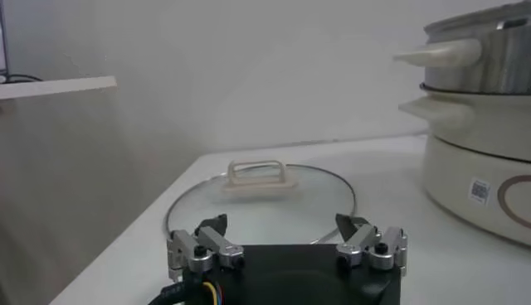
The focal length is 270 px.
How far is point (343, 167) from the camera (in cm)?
52.0
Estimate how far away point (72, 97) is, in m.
0.73
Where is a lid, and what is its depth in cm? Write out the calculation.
Position in the image: (280, 201)
Opposite edges: (174, 202), (355, 202)
Apparent size = 355 − 174 = 181 px
True size ≈ 29.4 cm
Depth = focal length × true size ÷ apparent size = 270 × 29.4 ÷ 181 = 43.9 cm
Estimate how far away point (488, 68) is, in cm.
24.1
